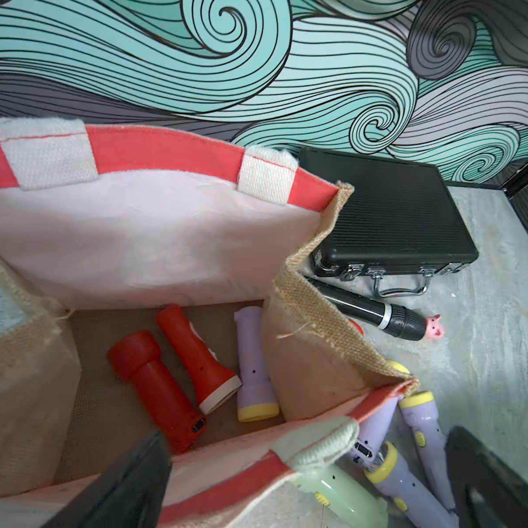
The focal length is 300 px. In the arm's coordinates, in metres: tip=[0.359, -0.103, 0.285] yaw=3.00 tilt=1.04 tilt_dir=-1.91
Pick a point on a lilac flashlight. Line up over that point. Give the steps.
Lilac flashlight: at (257, 398)
Going straight down, the gripper lands at: (266, 444)
Offset right in the image ≈ 0.019 m, after correcting for the viewing angle (in raw pixels, the point is left of the landing spot)
Offset up in the image ≈ 0.045 m
Image right, in the arm's axes = (cos(yaw), sin(yaw)) = (cos(3.00), sin(3.00)) = (-0.990, 0.141)
Image up, in the arm's axes = (-sin(yaw), cos(yaw)) = (-0.141, -0.990)
Move = offset right · image right + offset up · image up = 0.019 · (-0.990, 0.141) + 0.045 · (-0.141, -0.990) = (-0.025, -0.042) m
Target = tip + move = (0.359, -0.103) + (-0.025, -0.042) = (0.334, -0.145) m
Length of the move = √((-0.025)² + (-0.042)²) = 0.049 m
Already lined up (within 0.02 m)? 0.049 ≥ 0.02, so no
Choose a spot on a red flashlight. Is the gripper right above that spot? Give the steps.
Red flashlight: at (133, 356)
Going straight down, the gripper lands at: (266, 444)
Offset right in the image ≈ -0.108 m
Offset up in the image ≈ 0.078 m
Image right, in the arm's axes = (cos(yaw), sin(yaw)) = (cos(3.00), sin(3.00)) = (-0.990, 0.141)
Image up, in the arm's axes = (-sin(yaw), cos(yaw)) = (-0.141, -0.990)
Move = offset right · image right + offset up · image up = -0.108 · (-0.990, 0.141) + 0.078 · (-0.141, -0.990) = (0.096, -0.092) m
Target = tip + move = (0.359, -0.103) + (0.096, -0.092) = (0.455, -0.195) m
Length of the move = √(0.096² + (-0.092)²) = 0.133 m
Lined up (within 0.02 m)? 0.133 ≥ 0.02, so no
